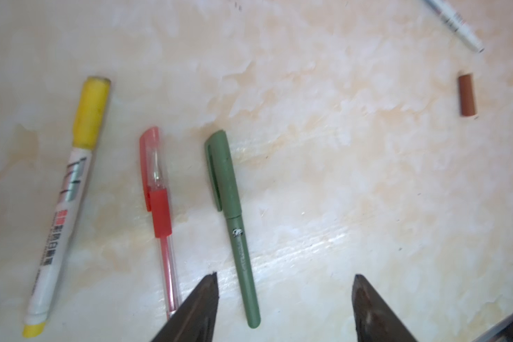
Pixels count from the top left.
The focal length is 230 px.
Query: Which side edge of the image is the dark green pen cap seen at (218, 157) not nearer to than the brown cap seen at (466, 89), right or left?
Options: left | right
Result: right
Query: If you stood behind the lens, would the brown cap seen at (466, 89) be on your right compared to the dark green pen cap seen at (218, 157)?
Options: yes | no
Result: yes
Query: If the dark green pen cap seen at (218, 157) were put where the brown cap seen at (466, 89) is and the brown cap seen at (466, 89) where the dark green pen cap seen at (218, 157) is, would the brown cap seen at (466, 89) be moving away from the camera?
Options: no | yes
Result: no
